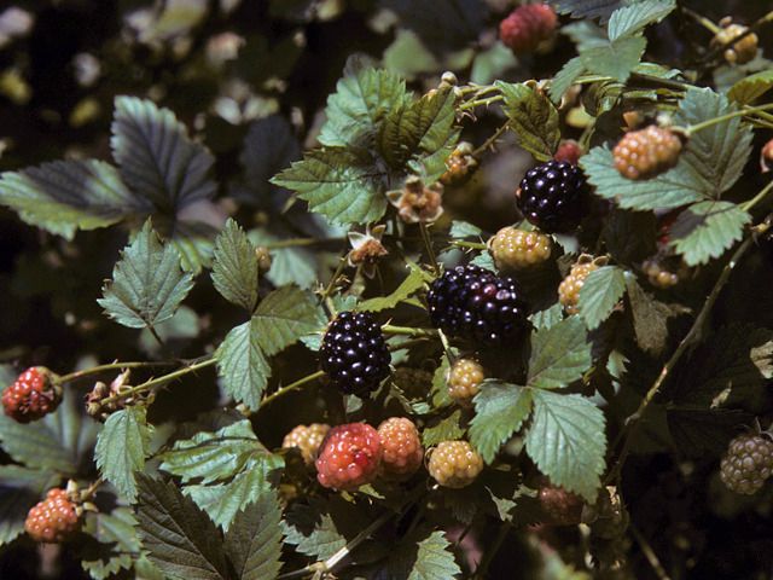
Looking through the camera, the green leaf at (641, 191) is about 30.5cm away.
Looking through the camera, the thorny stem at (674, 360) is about 32.5cm away.
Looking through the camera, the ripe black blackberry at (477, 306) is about 31.6cm away.
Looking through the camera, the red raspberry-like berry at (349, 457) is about 32.6cm away.
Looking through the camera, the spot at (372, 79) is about 36.1cm away.
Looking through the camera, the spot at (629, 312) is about 32.1cm away.
